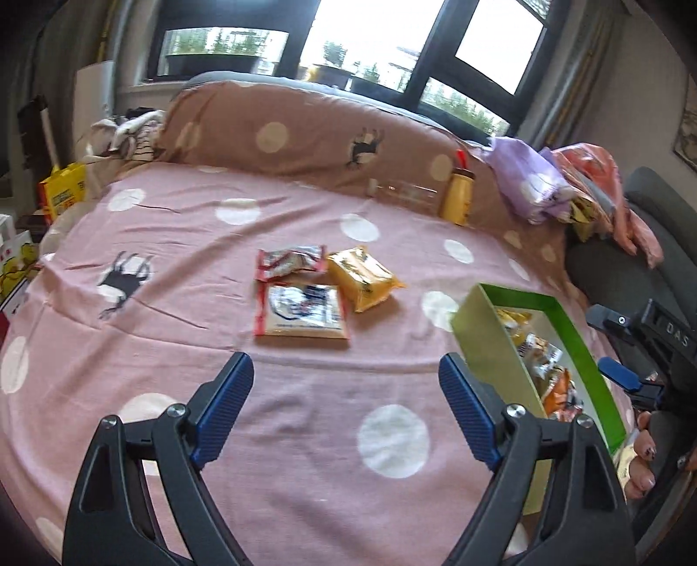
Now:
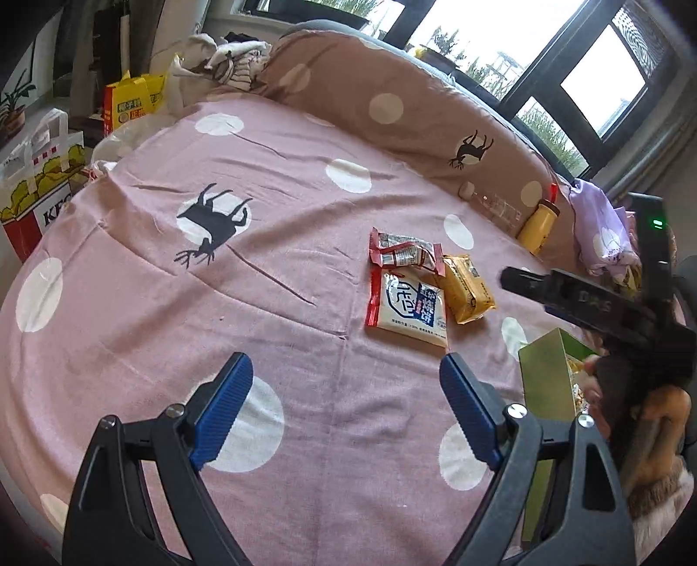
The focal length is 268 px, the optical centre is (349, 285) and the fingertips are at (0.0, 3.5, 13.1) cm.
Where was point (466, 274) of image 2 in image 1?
[358, 263]
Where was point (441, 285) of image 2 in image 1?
[336, 281]
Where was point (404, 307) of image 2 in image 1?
[289, 311]
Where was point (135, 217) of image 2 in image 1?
[68, 293]
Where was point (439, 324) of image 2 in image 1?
[333, 318]
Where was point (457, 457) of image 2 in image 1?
[384, 444]
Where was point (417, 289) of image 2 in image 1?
[304, 291]
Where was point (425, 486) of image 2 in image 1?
[348, 478]
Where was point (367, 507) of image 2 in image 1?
[281, 503]
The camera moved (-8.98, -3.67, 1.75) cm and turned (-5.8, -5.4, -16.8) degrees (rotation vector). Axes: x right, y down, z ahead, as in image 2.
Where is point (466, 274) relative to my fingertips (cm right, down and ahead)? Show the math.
In image 1: (358, 263)
Lens distortion: too large to triangulate
Depth ≈ 30.1 cm
Right of the camera ≈ 14.1 cm
Down from the camera ≈ -1.3 cm
From the fingertips = (right, down, depth) - fingertips = (14.1, -1.3, 30.1) - (0.0, 3.5, 13.1) = (14.1, -4.8, 17.0) cm
Between the fingers? no
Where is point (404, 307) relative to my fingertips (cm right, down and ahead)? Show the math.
In image 1: (289, 311)
Lens distortion: small
Corrected for the turn = (289, 311) rotated by (5.8, 5.4, 16.8) degrees = (314, 269)
Disparity in x = 314 - 404 = -90 px
Pixels from centre = 314 - 349 = -35 px
Depth = (focal length · move right - pixels from centre · move ahead) / disparity = (268 · (-8.98) - (-35) · 1.75) / (-90) = (-2406.64 - (-61.25)) / (-90) = -2345.39 / (-90) = 26.1 cm
Right of the camera = (x - centre x) · depth / focal length = (404 - 349) · 26.1 / 268 = 5.4 cm
Down from the camera = (y - centre y) · depth / focal length = (307 - 285) · 26.1 / 268 = 2.1 cm
From the fingertips = (right, down, depth) - fingertips = (5.4, 2.1, 26.1) - (0.0, 3.5, 13.1) = (5.4, -1.4, 13.0) cm
Between the fingers? no
